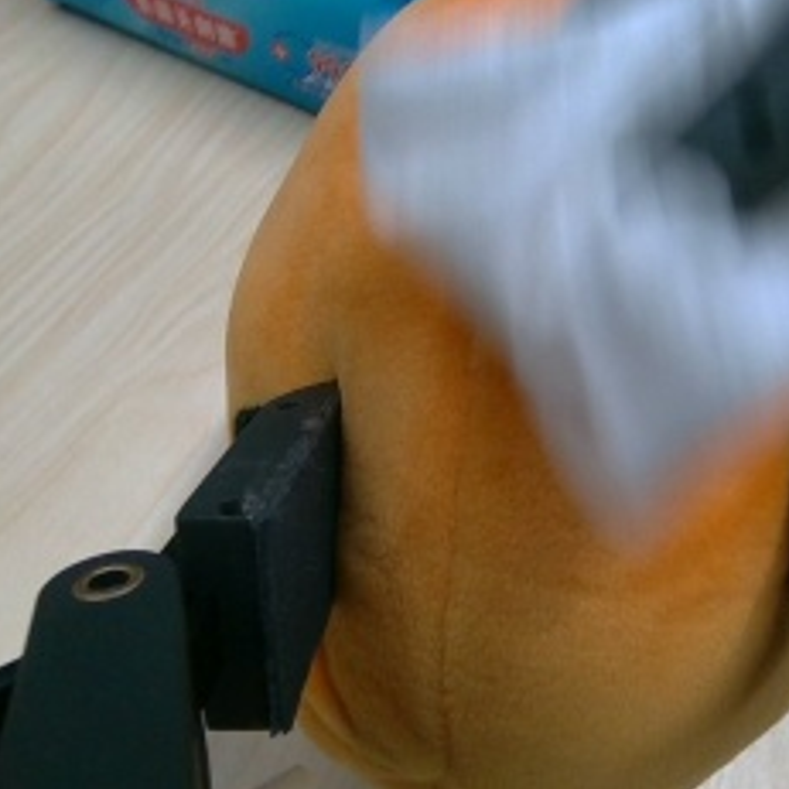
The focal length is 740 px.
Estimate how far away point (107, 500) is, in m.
0.18
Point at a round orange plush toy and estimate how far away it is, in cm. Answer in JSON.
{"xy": [548, 664], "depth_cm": 7.8}
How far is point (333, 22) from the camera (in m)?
0.24
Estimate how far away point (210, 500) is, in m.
0.07
